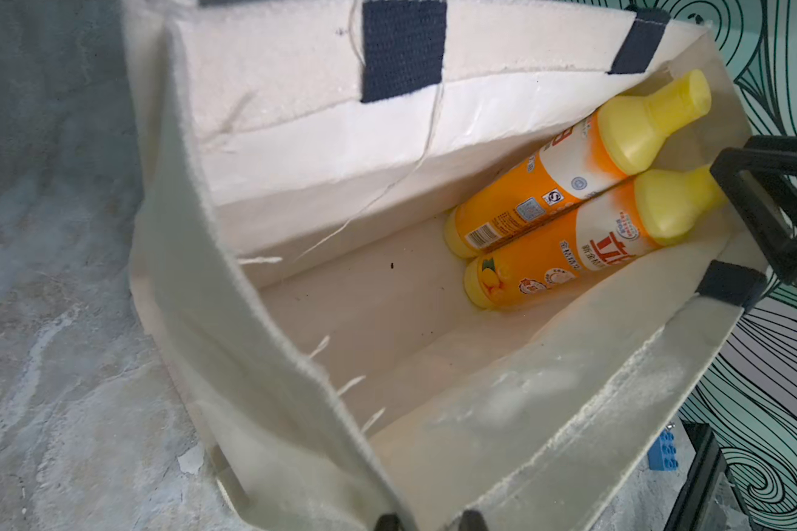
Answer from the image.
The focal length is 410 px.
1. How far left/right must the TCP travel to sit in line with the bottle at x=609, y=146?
right 12.5 centimeters
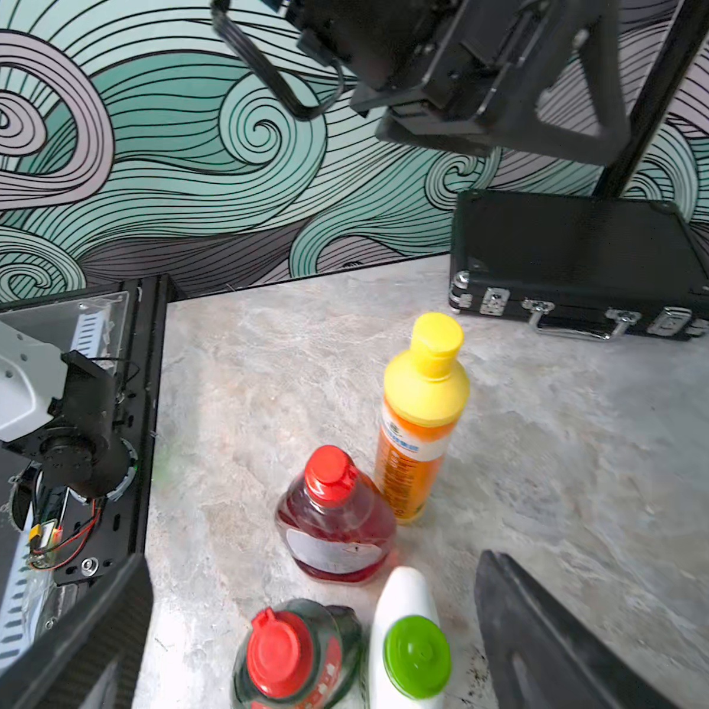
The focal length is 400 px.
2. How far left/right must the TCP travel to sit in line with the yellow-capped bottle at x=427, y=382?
right 7.0 centimeters
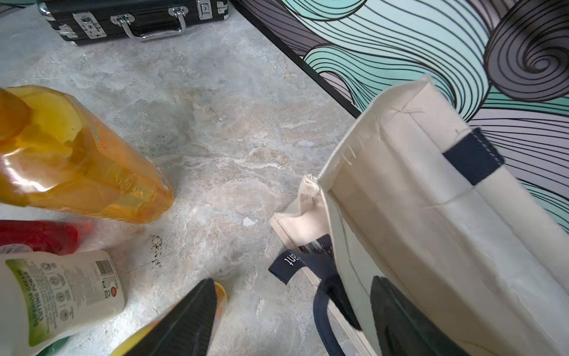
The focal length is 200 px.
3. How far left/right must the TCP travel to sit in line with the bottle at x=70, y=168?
left 17.0 centimeters
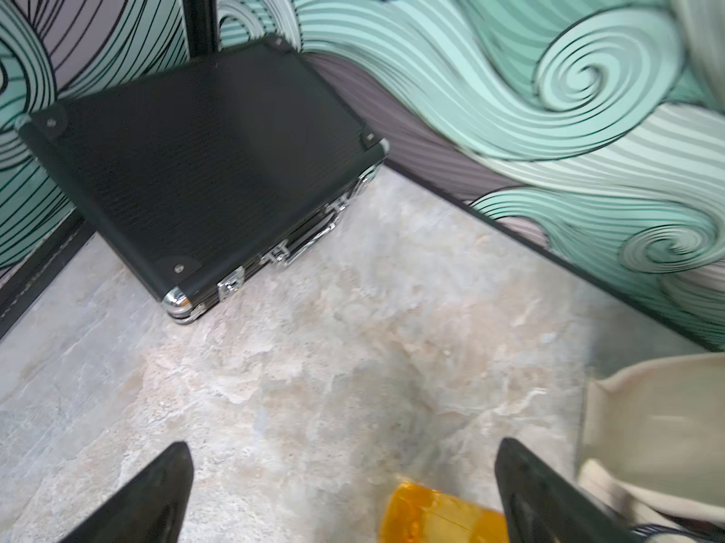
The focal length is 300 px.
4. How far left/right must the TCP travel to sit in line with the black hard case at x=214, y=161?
left 12.3 centimeters
